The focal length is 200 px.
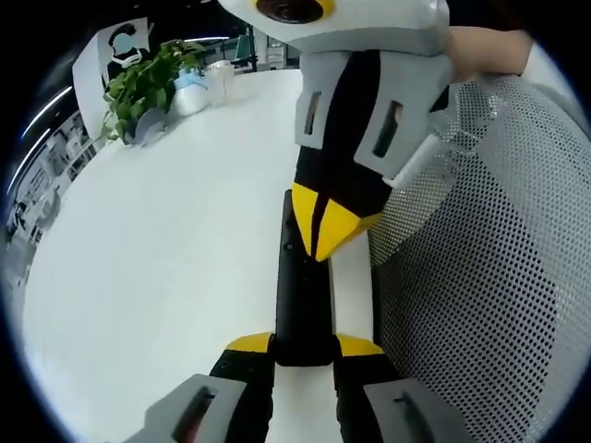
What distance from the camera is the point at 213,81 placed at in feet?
1.195

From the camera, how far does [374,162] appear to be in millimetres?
82

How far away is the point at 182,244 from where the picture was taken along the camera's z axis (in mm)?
168

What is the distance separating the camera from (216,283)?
0.147 m

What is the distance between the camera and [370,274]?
0.492ft

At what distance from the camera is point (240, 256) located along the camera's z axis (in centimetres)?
16.2

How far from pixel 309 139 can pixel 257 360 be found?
12.0cm

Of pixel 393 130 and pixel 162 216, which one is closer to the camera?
pixel 393 130

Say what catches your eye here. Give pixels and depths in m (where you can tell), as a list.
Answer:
- potted plant (143, 88)
- black remote control (303, 295): 0.122 m
- white table (175, 240): 0.170 m

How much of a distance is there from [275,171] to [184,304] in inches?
6.97

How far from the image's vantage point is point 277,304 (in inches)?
4.84

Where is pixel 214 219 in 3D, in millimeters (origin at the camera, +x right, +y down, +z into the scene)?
(-93, -16, 185)

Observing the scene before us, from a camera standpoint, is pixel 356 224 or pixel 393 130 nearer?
pixel 393 130

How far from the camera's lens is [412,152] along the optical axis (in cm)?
6.8

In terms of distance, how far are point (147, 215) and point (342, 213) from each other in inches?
9.50

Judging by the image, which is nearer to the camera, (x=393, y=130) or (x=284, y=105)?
(x=393, y=130)

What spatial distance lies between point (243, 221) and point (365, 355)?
0.156 meters

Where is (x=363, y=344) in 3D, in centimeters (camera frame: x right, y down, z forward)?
(3.1, 5.8, 8.7)
